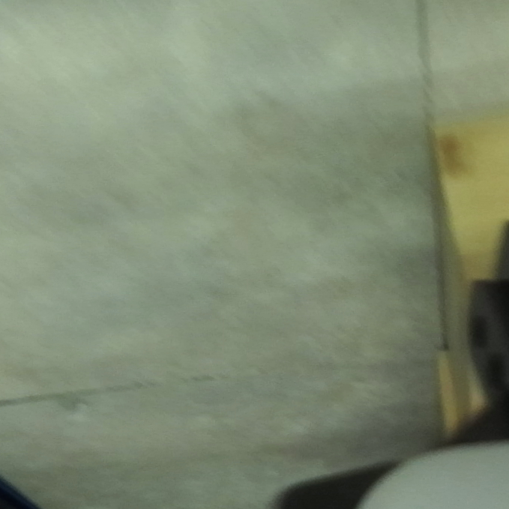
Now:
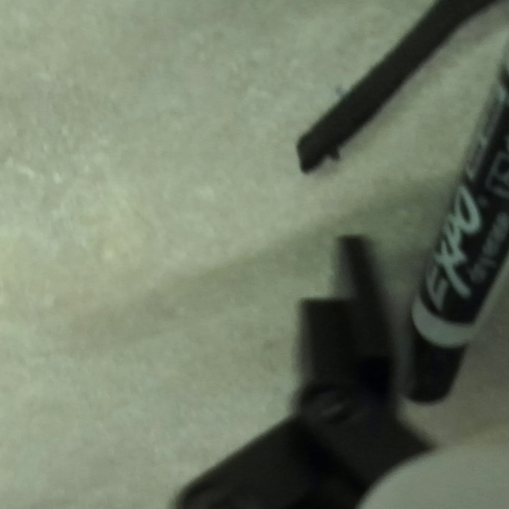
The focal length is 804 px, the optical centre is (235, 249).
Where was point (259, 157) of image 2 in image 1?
out of view
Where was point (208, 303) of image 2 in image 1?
out of view
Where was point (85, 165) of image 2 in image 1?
out of view
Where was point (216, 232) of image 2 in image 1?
out of view
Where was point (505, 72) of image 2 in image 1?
out of view
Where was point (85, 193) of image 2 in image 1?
out of view
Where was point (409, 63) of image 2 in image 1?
out of view
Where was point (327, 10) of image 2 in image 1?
out of view
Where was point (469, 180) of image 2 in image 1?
out of view
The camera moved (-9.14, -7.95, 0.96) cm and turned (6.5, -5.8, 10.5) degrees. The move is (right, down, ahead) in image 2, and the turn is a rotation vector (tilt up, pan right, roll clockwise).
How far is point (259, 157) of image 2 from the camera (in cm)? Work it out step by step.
Same point in image 1: out of view, so can't triangulate
Estimated depth ≈ 16.5 cm
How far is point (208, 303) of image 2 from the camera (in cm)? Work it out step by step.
Same point in image 1: out of view, so can't triangulate
Estimated depth ≈ 20.0 cm
